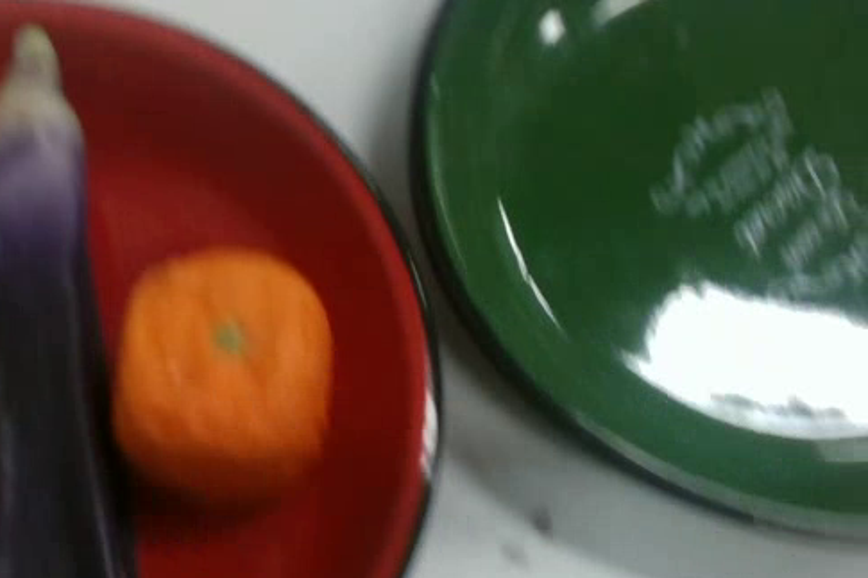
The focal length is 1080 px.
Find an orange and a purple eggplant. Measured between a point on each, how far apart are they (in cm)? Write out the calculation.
Orange: at (226, 367), depth: about 24.9 cm
Purple eggplant: at (36, 450), depth: about 25.7 cm
Offset across the image: about 4.9 cm
Depth offset = 25.7 - 24.9 = 0.8 cm
Distance = sqrt(offset across the image^2 + depth offset^2) = sqrt(4.9^2 + 0.8^2) = 5.0 cm
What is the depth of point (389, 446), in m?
0.271
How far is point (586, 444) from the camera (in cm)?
27.3
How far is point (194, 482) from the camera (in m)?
0.259
